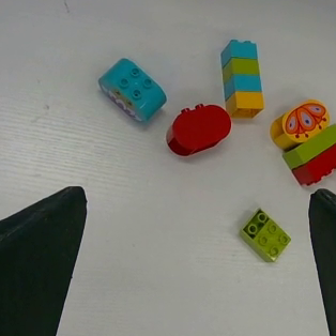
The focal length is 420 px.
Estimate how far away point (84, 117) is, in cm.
41.4
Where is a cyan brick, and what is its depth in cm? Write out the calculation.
Pixel: (131, 90)
Opposite edges: (110, 67), (157, 114)
Size in pixels = √((157 - 110)² + (114 - 67)²) = 66 px
Real size ≈ 6.3 cm
Depth = focal length · real size / size in pixels = 420 · 6.3 / 66 = 40.1 cm
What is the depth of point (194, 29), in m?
0.479
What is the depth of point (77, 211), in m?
0.141
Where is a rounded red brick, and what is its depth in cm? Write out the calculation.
Pixel: (198, 129)
Opposite edges: (168, 138), (229, 117)
Size in pixels = √((229 - 168)² + (138 - 117)²) = 65 px
Real size ≈ 6.6 cm
Depth = focal length · real size / size in pixels = 420 · 6.6 / 65 = 42.6 cm
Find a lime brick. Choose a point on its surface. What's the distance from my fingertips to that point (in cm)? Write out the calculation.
Where the fingertips would meet: pixel (193, 196), depth ≈ 14.9 cm
Lime brick: pixel (264, 234), depth ≈ 42.0 cm
Ahead = object depth - fingertip depth = 42.0 - 14.9 = 27.1 cm
Right of the fingertips ≈ 6.1 cm
Down from the fingertips ≈ 6.9 cm
Straight-line distance = √(ahead² + right² + down²) = √(27.1² + 6.1² + 6.9²) = 28.6 cm
